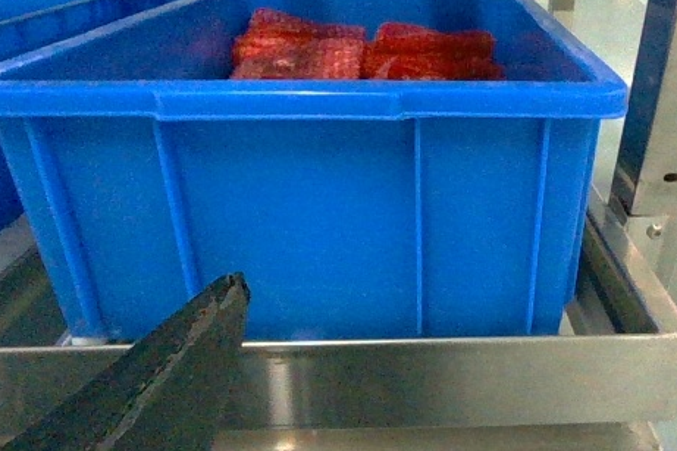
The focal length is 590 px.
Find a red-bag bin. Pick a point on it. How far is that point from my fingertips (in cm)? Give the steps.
Where the fingertips would meet: pixel (479, 288), depth ≈ 10.1 cm
Red-bag bin: pixel (300, 177), depth ≈ 31.1 cm
Ahead = object depth − fingertip depth = 31.1 − 10.1 = 21.0 cm
Right of the fingertips ≈ -7.6 cm
Down from the fingertips ≈ -1.1 cm
Total distance = √(ahead² + right² + down²) = √(21.0² + (-7.6)² + (-1.1)²) = 22.4 cm
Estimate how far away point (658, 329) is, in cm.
34.6
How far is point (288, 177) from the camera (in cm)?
31.1
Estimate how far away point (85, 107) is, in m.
0.287
